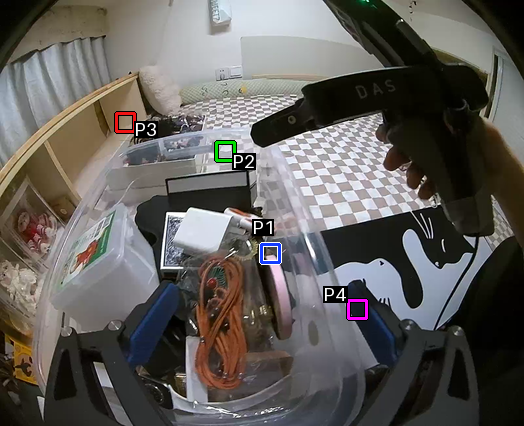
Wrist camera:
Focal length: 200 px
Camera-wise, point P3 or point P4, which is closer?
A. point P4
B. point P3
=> A.
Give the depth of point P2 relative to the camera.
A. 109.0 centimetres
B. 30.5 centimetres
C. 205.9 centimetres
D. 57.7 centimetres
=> B.
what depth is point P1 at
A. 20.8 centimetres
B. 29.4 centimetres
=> A.
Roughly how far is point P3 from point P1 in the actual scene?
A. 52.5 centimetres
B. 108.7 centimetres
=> B.
